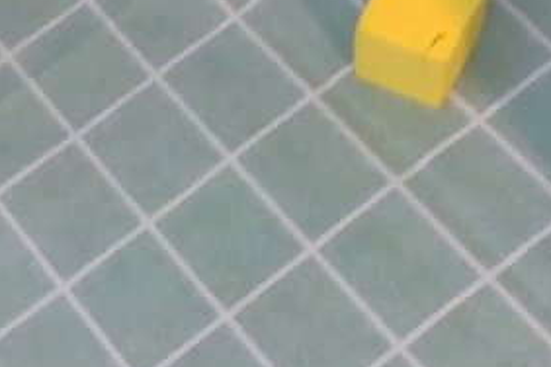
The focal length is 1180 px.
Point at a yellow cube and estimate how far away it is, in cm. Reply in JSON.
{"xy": [421, 24], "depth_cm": 43.7}
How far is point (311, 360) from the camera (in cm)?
43.7
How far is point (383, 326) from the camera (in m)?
0.436
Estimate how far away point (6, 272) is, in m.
0.467
